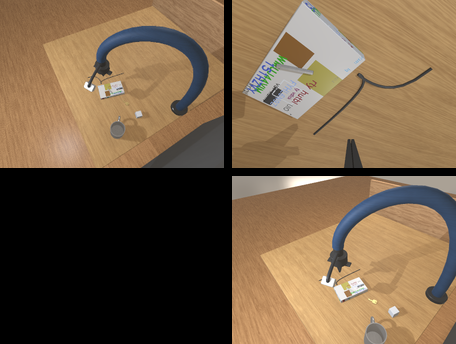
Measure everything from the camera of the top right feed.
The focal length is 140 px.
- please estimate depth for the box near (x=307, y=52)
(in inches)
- Roughly 6.0 in.
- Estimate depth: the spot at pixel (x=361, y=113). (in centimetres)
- It's about 25.1 cm away.
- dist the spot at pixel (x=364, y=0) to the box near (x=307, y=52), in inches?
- That's roughly 3.2 in.
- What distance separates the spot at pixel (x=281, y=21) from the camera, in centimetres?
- Maybe 15.1 cm.
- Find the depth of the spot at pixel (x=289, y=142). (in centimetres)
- About 30.4 cm.
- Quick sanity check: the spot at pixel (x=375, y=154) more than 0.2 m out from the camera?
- Yes
